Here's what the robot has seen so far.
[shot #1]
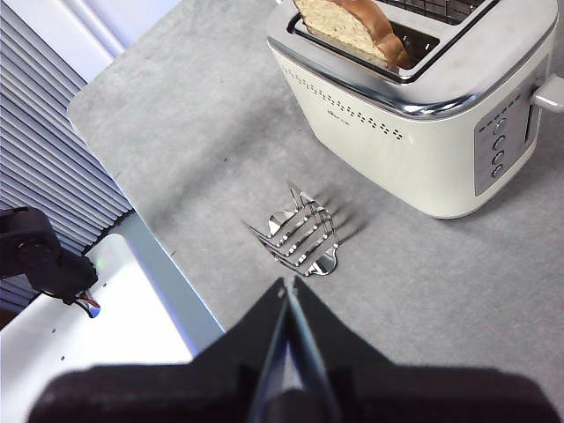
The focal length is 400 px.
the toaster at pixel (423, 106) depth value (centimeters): 28.5
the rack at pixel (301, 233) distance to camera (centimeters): 48.5
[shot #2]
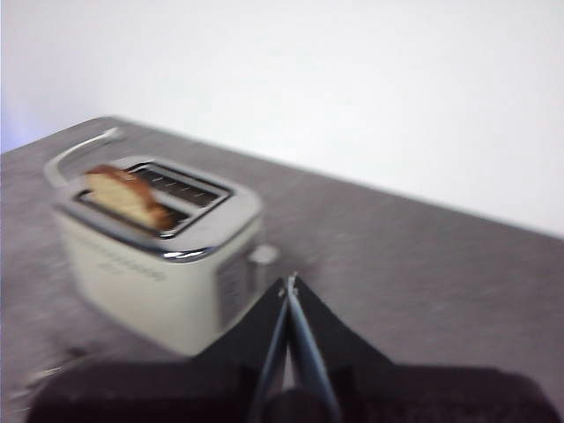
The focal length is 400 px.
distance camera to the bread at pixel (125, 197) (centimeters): 43.7
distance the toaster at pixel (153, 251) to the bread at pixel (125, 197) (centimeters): 7.4
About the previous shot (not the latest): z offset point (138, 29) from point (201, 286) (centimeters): 88.3
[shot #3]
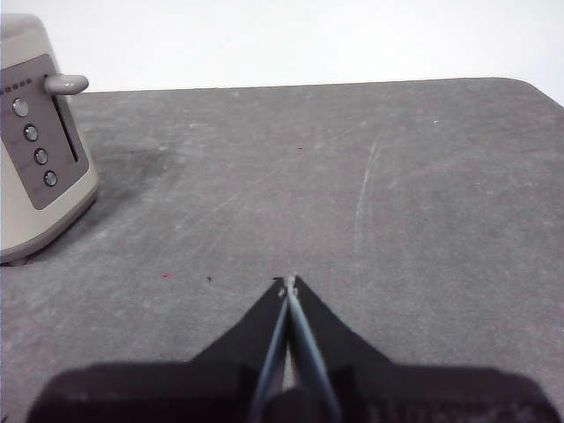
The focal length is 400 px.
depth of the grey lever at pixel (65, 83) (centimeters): 32.8
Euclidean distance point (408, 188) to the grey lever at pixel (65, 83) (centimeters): 32.9
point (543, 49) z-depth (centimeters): 67.3
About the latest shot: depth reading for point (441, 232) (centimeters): 34.7
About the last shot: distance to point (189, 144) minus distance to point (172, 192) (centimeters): 11.1
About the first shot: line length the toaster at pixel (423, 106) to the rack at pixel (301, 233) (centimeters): 23.9
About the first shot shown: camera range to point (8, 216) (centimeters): 45.4
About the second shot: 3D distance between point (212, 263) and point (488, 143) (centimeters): 55.1
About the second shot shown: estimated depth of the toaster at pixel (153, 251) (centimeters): 41.0
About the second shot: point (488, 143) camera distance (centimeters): 70.9
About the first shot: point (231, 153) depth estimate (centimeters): 60.1
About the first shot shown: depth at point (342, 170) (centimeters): 50.8
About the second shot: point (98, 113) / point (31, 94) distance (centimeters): 31.5
